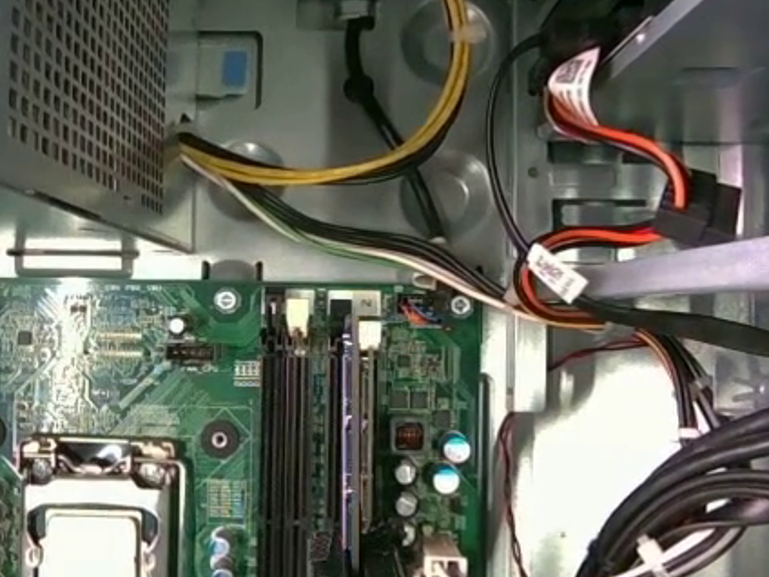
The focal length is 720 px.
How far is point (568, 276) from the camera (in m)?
0.15
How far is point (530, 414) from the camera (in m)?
0.23
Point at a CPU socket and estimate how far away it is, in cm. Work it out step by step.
Location: (102, 547)
Edge pixels: (23, 544), (184, 546)
Apparent size = √((184 - 23)² + (546 - 544)²) = 161 px
True size ≈ 5.0 cm
Distance from the camera = focal length × true size / apparent size = 720 × 5.0 / 161 = 22.4 cm
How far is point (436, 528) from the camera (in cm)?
21.6
